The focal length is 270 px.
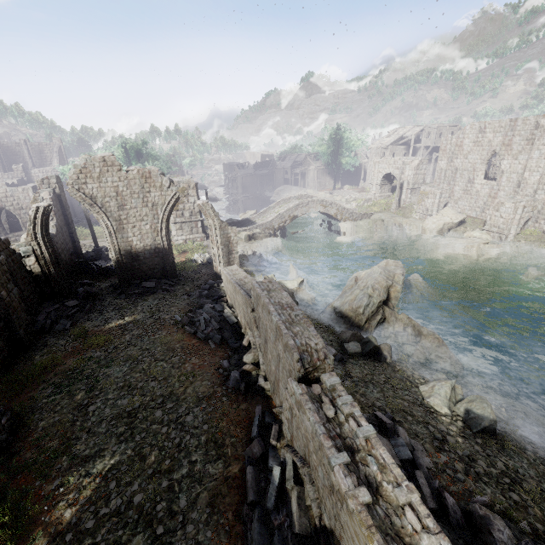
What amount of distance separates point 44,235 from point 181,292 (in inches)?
295

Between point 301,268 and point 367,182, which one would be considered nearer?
point 301,268

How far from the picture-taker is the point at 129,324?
1293 cm

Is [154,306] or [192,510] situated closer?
[192,510]

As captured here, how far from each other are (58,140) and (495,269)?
69.8m

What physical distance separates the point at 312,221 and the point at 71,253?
104 ft

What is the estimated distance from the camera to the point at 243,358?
31.1 ft

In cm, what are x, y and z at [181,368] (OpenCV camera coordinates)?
(-323, 341, 971)

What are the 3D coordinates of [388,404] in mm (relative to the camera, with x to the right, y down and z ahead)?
(3516, 3979, 8242)

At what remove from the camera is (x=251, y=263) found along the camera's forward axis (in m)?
24.5

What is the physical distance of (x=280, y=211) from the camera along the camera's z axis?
108 feet

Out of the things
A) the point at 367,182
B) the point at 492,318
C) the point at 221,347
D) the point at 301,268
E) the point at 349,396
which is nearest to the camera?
the point at 349,396

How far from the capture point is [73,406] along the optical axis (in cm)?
840

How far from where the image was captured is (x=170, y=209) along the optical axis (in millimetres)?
16375

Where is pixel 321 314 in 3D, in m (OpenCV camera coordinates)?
(2.86, 2.46, 15.93)

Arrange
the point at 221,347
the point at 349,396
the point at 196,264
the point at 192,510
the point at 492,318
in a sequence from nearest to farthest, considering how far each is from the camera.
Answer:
the point at 349,396 → the point at 192,510 → the point at 221,347 → the point at 492,318 → the point at 196,264

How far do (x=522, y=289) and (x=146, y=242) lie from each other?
2587 centimetres

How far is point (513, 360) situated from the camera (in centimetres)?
1362

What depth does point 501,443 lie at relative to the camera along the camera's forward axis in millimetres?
7828

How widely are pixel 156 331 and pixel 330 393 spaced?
30.8 ft

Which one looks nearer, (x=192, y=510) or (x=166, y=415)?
(x=192, y=510)

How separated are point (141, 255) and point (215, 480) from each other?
13.7 metres

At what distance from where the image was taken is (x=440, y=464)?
645 cm
